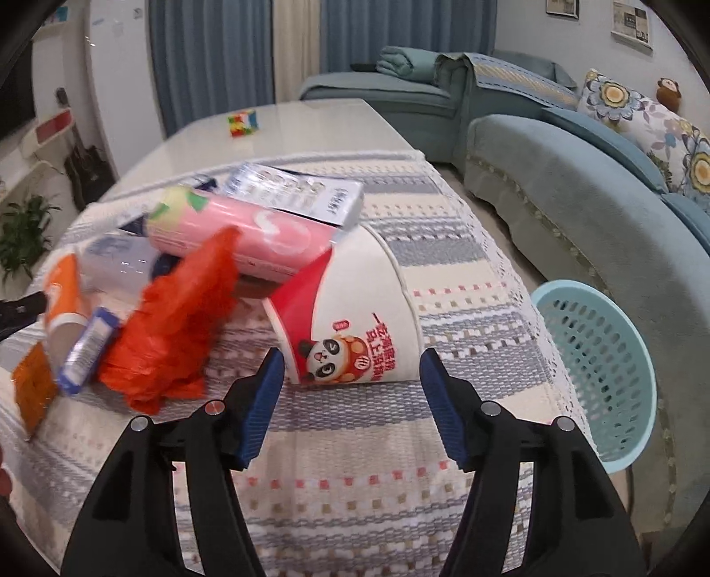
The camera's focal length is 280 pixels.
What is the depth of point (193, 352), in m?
0.142
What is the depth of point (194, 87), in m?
1.396
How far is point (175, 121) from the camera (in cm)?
153.8
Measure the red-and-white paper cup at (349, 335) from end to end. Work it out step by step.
Actual span ≈ 7.4 cm
Endpoints: (322, 255), (366, 383)
Apparent span = √((366 - 322)² + (383 - 255)²) = 135 px
